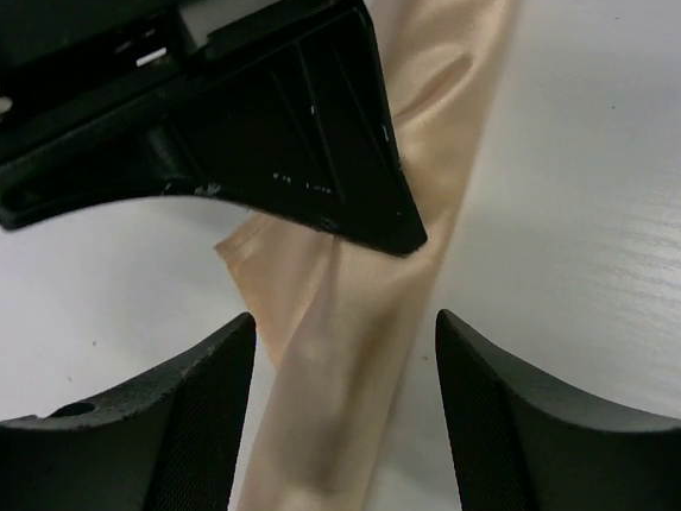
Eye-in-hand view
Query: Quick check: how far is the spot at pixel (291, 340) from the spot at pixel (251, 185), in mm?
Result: 85 millimeters
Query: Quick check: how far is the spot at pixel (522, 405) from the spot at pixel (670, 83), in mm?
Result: 129 millimeters
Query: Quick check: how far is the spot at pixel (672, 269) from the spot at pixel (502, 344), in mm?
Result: 56 millimeters
